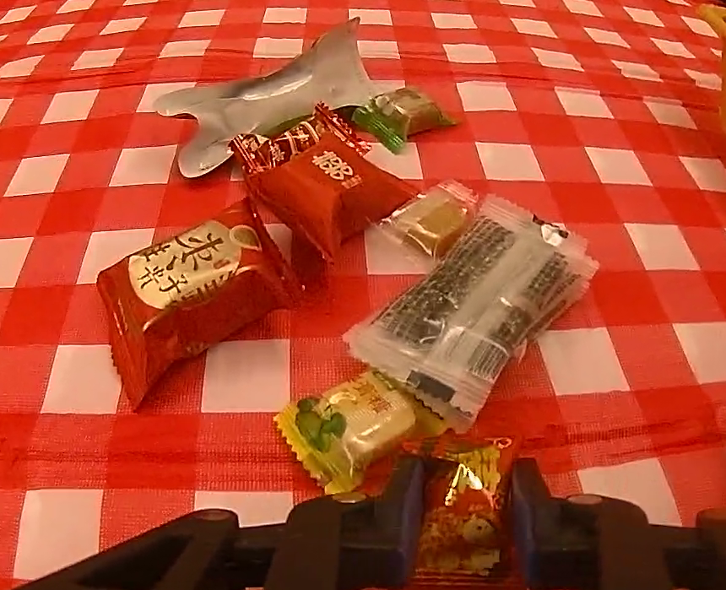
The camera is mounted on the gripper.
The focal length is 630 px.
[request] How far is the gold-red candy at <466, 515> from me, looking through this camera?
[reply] 12.8 centimeters.
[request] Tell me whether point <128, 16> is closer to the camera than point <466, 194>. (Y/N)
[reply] N.
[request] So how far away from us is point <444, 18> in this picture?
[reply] 38.3 centimeters.
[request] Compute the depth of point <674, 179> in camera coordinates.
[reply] 27.6 centimeters.
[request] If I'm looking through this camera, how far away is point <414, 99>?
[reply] 28.1 centimeters.
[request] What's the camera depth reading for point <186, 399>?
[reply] 18.6 centimeters.
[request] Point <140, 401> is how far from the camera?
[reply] 18.1 centimeters.
